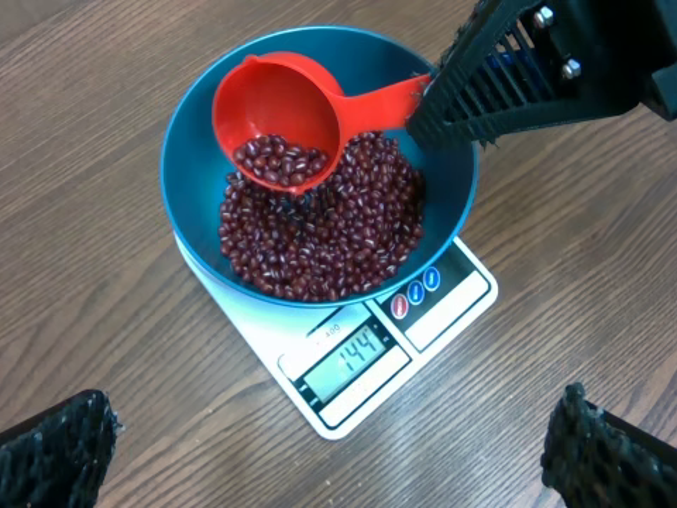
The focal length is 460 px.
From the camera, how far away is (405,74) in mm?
267

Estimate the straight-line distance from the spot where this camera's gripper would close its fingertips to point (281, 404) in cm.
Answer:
21.6

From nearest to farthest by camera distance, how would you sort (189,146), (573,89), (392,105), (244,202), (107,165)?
(573,89), (392,105), (189,146), (244,202), (107,165)

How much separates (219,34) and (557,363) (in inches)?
14.84

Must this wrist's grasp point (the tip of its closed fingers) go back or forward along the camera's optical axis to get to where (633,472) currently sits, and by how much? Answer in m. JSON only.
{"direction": "back", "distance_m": 0.025}

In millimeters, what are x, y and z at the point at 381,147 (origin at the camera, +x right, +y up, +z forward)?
(28, 69, 299)

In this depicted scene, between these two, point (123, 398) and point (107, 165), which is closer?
point (123, 398)

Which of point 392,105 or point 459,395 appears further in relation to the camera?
point 459,395

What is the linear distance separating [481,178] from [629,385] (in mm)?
173

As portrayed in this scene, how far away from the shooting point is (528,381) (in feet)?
0.983

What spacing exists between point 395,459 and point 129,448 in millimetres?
171

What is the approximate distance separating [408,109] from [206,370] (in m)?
0.215

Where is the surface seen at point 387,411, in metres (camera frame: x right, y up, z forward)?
(0.031, -0.102, 0.295)

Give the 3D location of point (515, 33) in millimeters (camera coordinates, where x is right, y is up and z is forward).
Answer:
(63, 78, 162)

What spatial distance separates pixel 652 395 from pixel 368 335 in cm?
18.9

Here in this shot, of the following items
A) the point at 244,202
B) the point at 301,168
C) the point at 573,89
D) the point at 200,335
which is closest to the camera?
the point at 573,89

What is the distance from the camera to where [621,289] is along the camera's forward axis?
31.8 cm

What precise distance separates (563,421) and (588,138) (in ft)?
1.083

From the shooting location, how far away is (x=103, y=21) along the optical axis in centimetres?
40.8

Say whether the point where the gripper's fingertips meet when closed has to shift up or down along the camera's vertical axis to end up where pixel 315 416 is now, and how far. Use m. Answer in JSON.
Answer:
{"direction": "down", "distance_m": 0.066}

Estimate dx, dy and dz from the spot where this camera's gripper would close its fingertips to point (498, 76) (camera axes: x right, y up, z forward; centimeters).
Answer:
(6.3, 10.2, 8.0)

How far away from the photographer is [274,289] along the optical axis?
0.266 metres

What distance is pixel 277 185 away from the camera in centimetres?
23.0

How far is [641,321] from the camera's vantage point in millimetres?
311

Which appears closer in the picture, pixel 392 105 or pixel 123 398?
pixel 392 105

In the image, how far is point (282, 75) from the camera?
0.203 m

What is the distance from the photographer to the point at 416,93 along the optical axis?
188 mm
